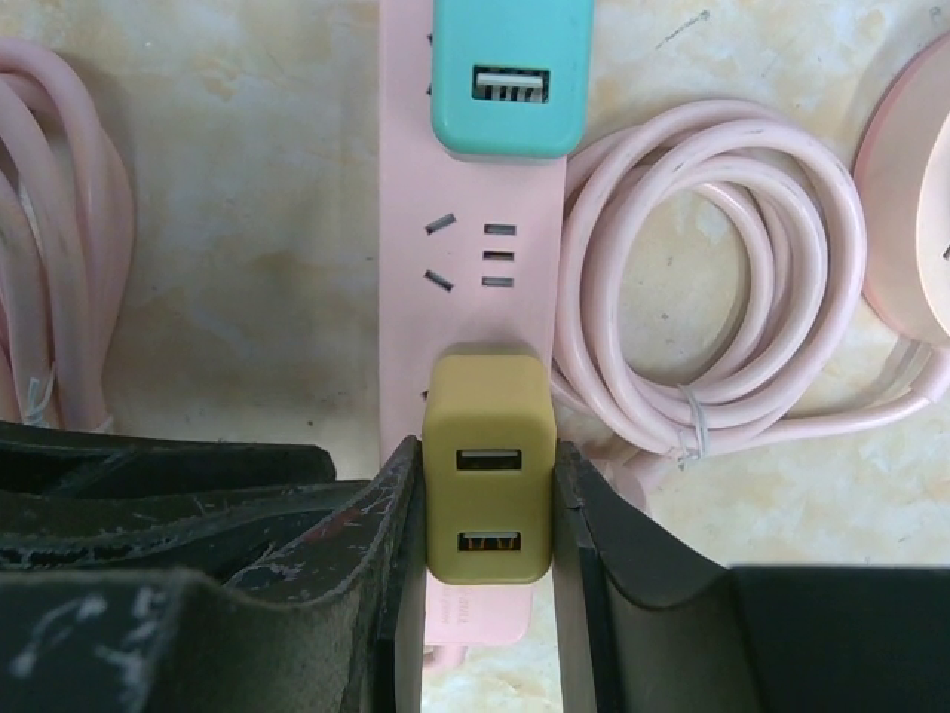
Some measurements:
Q1. The pink power strip is the goal; which way does the teal plug @ <511, 75> move relative to the camera: farther or closer?
A1. Farther.

Q2. If the pink power strip were slid to the olive-yellow USB plug @ <486, 409>, which way would it move in the image, down or up?
A2. Down.

Q3. Is the olive-yellow USB plug @ <486, 409> narrow enough for fingers limited to a 5 centimetres opening? Answer yes or no.
A3. Yes.

Q4. Down or up in the picture: which way must the teal plug @ <511, 75> go to end up at the olive-yellow USB plug @ <486, 409>?
A4. Down.

